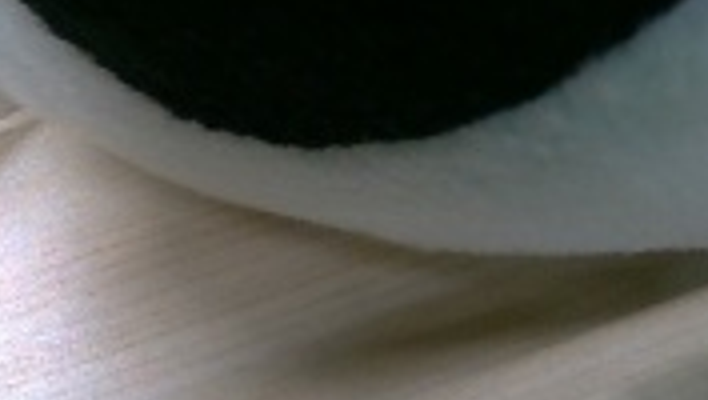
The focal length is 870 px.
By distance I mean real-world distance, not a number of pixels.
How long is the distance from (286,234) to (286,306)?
1.0 cm

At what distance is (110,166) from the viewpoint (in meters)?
0.116

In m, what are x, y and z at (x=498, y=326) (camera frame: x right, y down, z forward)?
(0.017, 0.016, 0.109)

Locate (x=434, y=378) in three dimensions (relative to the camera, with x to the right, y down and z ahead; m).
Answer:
(0.009, 0.021, 0.104)

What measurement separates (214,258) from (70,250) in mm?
19

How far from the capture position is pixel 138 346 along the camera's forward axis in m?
0.102

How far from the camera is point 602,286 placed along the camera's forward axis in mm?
114

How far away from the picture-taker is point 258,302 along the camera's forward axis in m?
0.107

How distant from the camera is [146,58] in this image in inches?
2.41

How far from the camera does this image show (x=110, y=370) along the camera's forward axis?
10.0 cm

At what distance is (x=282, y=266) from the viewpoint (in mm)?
110

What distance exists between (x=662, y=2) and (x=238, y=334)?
6.6cm

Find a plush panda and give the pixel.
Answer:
(510, 54)

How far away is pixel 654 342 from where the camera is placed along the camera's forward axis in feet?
0.362

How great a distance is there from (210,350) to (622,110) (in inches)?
2.38
